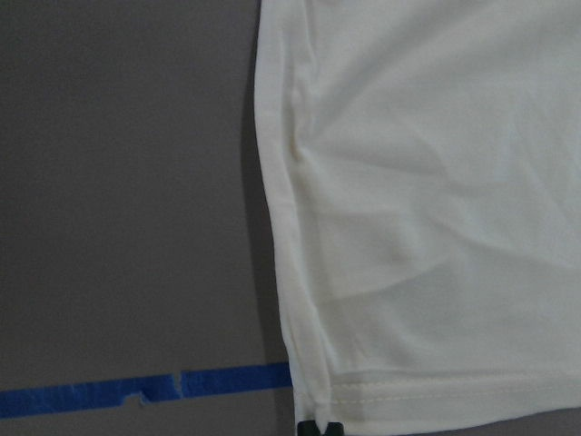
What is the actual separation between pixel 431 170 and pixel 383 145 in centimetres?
2.4

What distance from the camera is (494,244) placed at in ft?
0.599

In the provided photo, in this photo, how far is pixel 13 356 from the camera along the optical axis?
154 mm

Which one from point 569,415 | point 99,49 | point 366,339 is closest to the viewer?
point 99,49

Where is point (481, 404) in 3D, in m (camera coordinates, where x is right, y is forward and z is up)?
(0.084, 0.186, -0.082)

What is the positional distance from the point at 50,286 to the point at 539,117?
21.0 centimetres

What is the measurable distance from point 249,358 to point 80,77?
12.2cm

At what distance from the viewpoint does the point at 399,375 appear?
178 mm

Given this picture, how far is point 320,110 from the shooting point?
164 mm

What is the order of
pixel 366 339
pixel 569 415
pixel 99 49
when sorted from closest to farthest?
pixel 99 49
pixel 366 339
pixel 569 415

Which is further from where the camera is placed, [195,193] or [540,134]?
[540,134]

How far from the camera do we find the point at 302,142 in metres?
0.164

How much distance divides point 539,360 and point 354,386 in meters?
0.088

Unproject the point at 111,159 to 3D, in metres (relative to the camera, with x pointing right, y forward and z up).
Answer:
(-0.066, 0.154, 0.022)

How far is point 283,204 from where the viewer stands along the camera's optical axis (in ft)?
0.540

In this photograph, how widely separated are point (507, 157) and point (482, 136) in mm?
15

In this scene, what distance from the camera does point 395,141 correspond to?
0.170 metres

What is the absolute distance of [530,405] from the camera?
0.623ft

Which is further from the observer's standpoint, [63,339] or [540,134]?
[540,134]

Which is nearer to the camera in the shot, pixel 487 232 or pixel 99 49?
pixel 99 49

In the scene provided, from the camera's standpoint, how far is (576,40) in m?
0.181

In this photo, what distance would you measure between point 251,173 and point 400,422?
0.396 feet

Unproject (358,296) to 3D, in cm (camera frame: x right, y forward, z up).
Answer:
(2.8, 17.2, -3.1)
